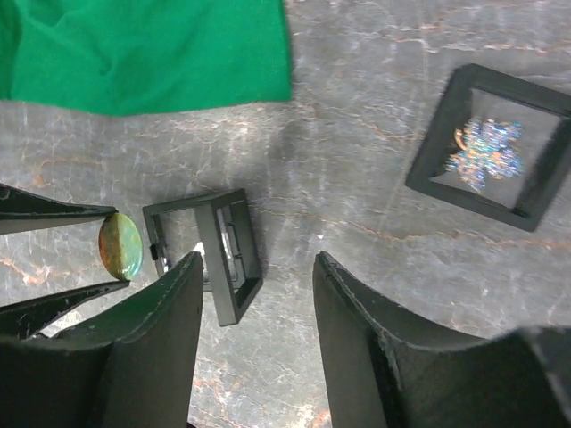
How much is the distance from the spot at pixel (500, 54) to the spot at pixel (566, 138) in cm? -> roughly 5.6 cm
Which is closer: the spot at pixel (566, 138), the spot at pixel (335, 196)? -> The spot at pixel (566, 138) is the nearer one.
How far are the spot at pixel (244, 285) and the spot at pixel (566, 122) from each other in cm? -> My estimate is 19.9 cm.
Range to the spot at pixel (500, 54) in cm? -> About 21.8 cm.
